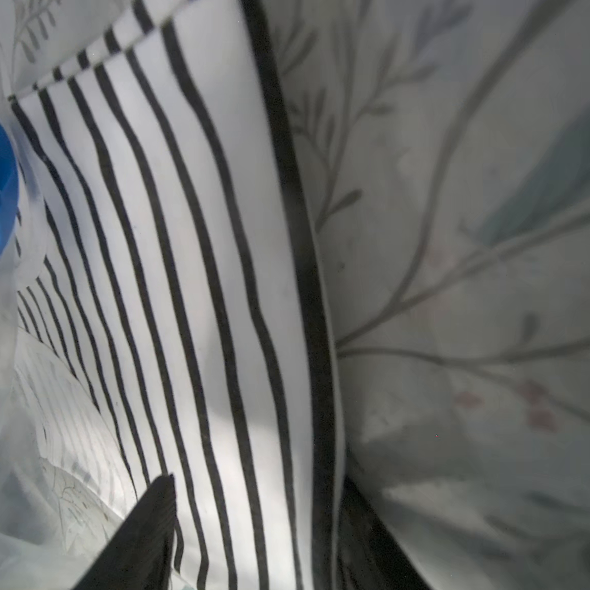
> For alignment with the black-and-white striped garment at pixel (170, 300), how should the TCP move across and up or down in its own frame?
Left: 27 mm / up: 41 mm.
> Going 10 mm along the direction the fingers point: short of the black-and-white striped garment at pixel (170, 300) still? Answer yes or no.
Yes.
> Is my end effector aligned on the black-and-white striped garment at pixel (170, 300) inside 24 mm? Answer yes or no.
No.
